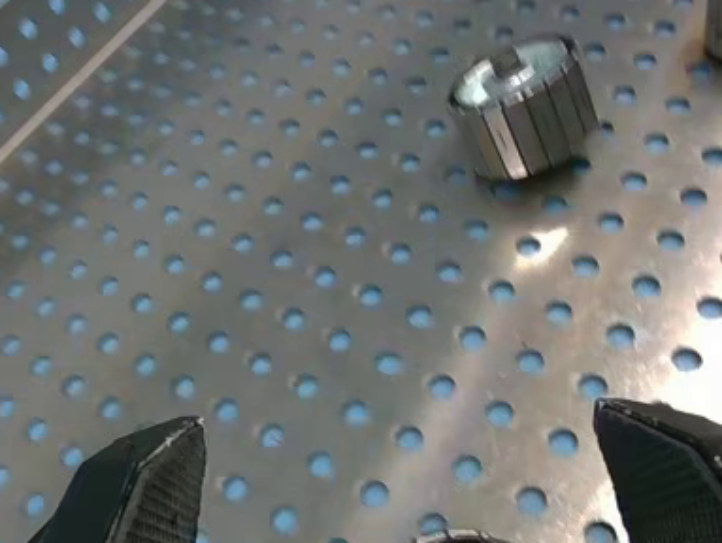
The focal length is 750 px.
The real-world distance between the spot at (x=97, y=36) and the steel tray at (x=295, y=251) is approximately 14.9 cm.
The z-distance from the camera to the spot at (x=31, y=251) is 24.9 cm.
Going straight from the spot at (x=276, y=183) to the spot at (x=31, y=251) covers 8.9 cm.
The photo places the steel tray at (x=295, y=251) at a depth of 22.1 cm.
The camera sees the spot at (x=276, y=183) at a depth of 24.0 cm.
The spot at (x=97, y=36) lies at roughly 30.2 cm from the camera.
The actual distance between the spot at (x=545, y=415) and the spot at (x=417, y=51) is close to 14.3 cm.
